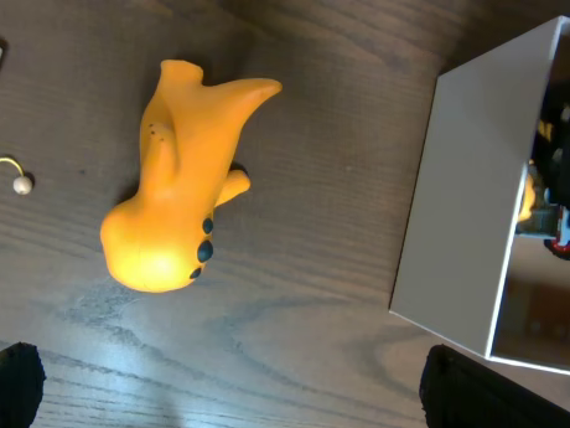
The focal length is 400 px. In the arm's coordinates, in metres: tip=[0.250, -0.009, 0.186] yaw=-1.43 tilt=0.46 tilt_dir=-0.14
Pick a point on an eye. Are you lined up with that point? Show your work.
Eye: at (205, 248)
Going straight down, the gripper lands at: (190, 278)
Gap right in the image ≈ 0.008 m
Gap up in the image ≈ 0.018 m
Image right, in the arm's axes = (cos(yaw), sin(yaw)) = (cos(-1.43), sin(-1.43)) = (0.140, -0.990)
Image up, in the arm's axes = (-sin(yaw), cos(yaw)) = (0.990, 0.140)
Move = gap right × image right + gap up × image up = 0.008 × (0.140, -0.990) + 0.018 × (0.990, 0.140) = (0.019, -0.005) m
Target = tip + move = (0.250, -0.009) + (0.019, -0.005) = (0.269, -0.014) m
Length of the move = √(0.019² + (-0.005)²) = 0.01965 m
Lined up (within 0.02 m)? 0.01965 < 0.02, so yes
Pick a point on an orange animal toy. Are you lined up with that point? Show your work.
Orange animal toy: at (157, 225)
Going straight down, the gripper lands at: (190, 278)
Gap right in the image ≈ -0.019 m
Gap up in the image ≈ 0.031 m
Image right, in the arm's axes = (cos(yaw), sin(yaw)) = (cos(-1.43), sin(-1.43)) = (0.140, -0.990)
Image up, in the arm's axes = (-sin(yaw), cos(yaw)) = (0.990, 0.140)
Move = gap right × image right + gap up × image up = -0.019 × (0.140, -0.990) + 0.031 × (0.990, 0.140) = (0.028, 0.023) m
Target = tip + move = (0.250, -0.009) + (0.028, 0.023) = (0.278, 0.014) m
Length of the move = √(0.028² + 0.023²) = 0.036 m
Lined up (within 0.02 m)? 0.036 ≥ 0.02, so no
